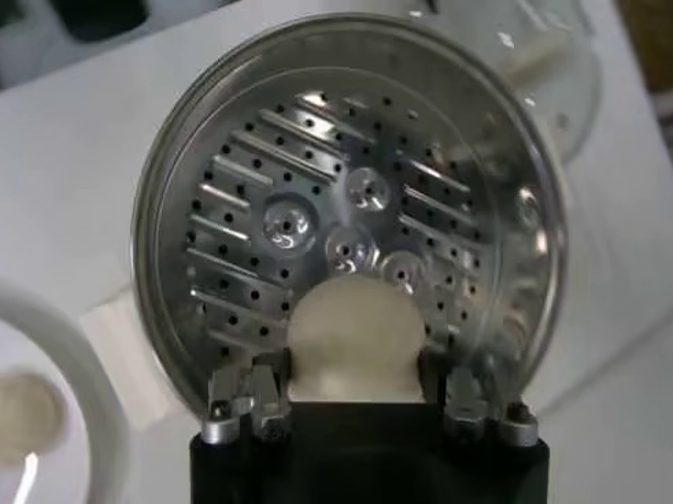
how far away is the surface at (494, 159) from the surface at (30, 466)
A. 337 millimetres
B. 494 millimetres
B. 494 millimetres
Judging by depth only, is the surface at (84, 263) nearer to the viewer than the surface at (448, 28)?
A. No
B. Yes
B. Yes
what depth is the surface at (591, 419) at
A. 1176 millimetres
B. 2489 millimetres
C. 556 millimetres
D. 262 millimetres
C. 556 millimetres
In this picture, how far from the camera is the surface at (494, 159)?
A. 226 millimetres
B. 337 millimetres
B. 337 millimetres
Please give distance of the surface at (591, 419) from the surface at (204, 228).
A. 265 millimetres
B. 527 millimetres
B. 527 millimetres
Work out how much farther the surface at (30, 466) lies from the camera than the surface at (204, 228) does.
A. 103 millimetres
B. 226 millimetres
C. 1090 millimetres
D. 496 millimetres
A. 103 millimetres
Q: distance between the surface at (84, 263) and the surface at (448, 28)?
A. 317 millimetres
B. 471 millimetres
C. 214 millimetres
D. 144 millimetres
B. 471 millimetres
